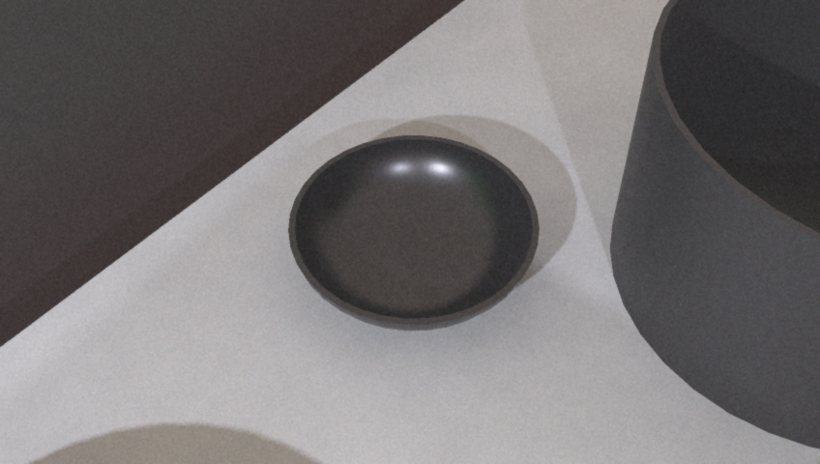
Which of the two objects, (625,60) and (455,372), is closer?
(455,372)

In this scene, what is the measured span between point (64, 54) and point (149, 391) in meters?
0.165

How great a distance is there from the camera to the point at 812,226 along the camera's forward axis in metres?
0.438

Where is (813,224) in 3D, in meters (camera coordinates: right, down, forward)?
(0.198, -0.004, 0.439)

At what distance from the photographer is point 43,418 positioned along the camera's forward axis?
375mm

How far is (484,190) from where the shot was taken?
43.9 cm

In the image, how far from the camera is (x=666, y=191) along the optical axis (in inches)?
13.51

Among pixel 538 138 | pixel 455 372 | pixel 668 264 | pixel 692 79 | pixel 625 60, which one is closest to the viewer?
pixel 668 264

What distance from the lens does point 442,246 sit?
16.95 inches

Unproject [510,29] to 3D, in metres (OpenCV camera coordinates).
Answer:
(0.061, -0.124, 0.548)

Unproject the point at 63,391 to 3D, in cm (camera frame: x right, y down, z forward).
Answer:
(-14.8, 6.9, 38.3)

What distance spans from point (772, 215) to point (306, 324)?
0.206m

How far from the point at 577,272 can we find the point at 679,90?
10.2 centimetres

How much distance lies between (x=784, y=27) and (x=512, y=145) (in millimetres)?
145

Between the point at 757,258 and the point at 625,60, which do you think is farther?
the point at 625,60

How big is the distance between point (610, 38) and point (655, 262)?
0.218m

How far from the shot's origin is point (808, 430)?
358 mm

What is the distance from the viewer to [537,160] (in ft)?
1.554

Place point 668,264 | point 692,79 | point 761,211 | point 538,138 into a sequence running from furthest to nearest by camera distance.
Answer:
point 538,138
point 692,79
point 668,264
point 761,211

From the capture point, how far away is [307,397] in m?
0.381

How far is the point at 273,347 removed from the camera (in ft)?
1.304
